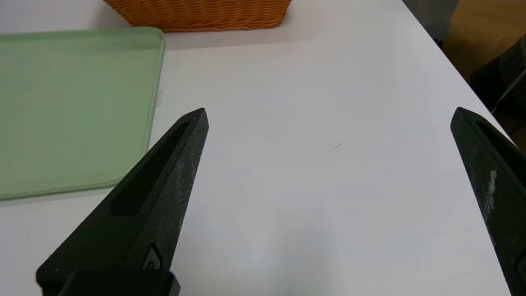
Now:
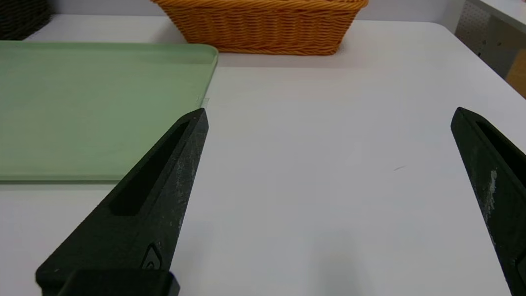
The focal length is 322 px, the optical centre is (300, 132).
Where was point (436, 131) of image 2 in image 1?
[373, 104]
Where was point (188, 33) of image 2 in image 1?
[129, 17]
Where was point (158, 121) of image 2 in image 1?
[117, 120]
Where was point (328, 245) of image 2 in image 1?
[282, 222]
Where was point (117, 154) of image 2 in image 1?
[85, 160]
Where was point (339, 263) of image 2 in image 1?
[291, 236]
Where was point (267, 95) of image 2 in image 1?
[219, 80]
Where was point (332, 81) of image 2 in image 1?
[280, 58]
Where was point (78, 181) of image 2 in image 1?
[54, 191]
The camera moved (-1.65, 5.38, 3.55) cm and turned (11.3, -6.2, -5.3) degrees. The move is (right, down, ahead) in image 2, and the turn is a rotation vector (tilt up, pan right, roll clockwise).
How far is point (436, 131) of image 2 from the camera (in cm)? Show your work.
Same point in image 1: (373, 104)
Lens distortion: small
Corrected for the turn = (373, 104) rotated by (-11.3, 6.2, 5.3) degrees = (411, 177)
Shift in y = 177 - 131 = 46 px
Pixels from centre = 177 - 132 = 45 px
Depth = (focal length × move down - pixels from centre × move ahead) / shift = (322 × 5.38 - 45 × 3.55) / 46 = (1732.36 - 159.75) / 46 = 1572.61 / 46 = 34.2 cm
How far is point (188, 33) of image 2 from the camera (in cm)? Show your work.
Same point in image 1: (129, 17)
Lens distortion: small
Corrected for the turn = (129, 17) rotated by (-11.3, 6.2, 5.3) degrees = (186, 76)
Shift in y = 76 - 33 = 43 px
Pixels from centre = 76 - 132 = -56 px
Depth = (focal length × move down - pixels from centre × move ahead) / shift = (322 × 5.38 - (-56) × 3.55) / 43 = (1732.36 - (-198.8)) / 43 = 1931.16 / 43 = 44.9 cm
